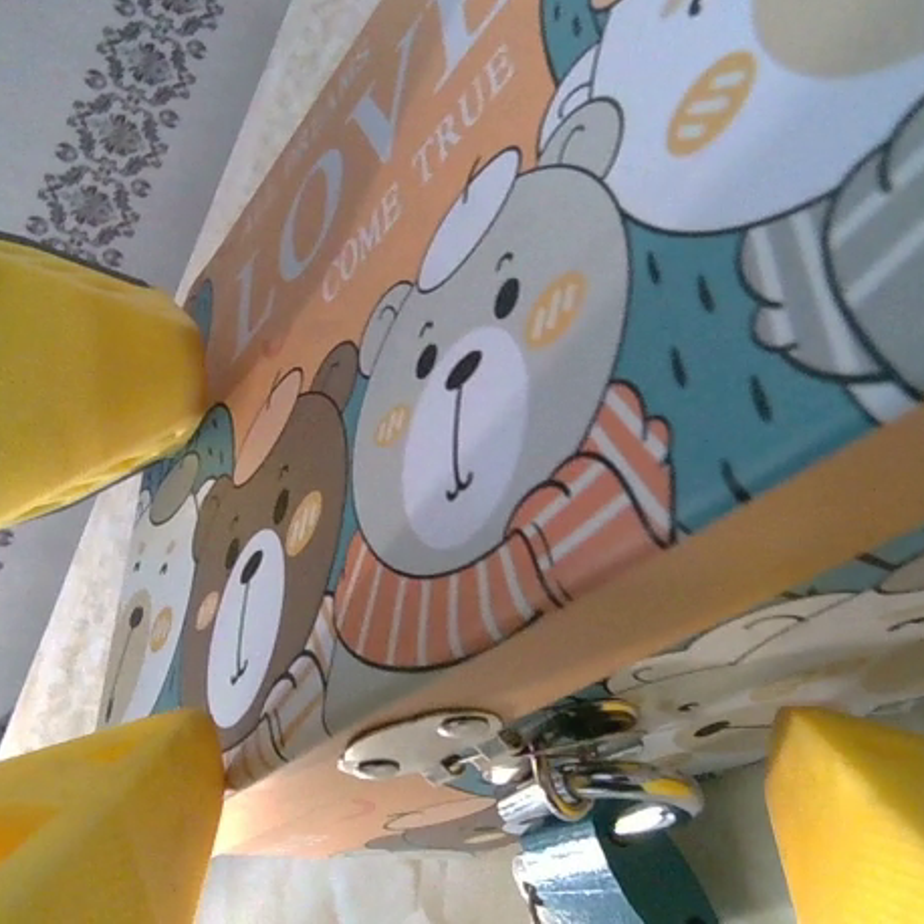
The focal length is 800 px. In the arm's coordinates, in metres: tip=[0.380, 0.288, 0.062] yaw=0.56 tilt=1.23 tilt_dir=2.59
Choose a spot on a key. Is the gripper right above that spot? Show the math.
Key: at (632, 888)
Spot straight below the gripper: (495, 748)
Gap right in the image ≈ -0.008 m (measured parallel to the ground, though from here the point appears right of the landing spot)
Gap up in the image ≈ -0.014 m
Image right, in the arm's axes = (cos(yaw), sin(yaw)) = (cos(0.56), sin(0.56)) = (0.847, 0.531)
Image up, in the arm's axes = (-sin(yaw), cos(yaw)) = (-0.531, 0.847)
Move = gap right × image right + gap up × image up = -0.008 × (0.847, 0.531) + (-0.014) × (-0.531, 0.847) = (0.001, -0.016) m
New position = tip + move = (0.380, 0.288) + (0.001, -0.016) = (0.381, 0.272) m
Length of the move = √(0.001² + (-0.016)²) = 0.016 m
Lined up (within 0.02 m)? 0.016 < 0.02, so yes
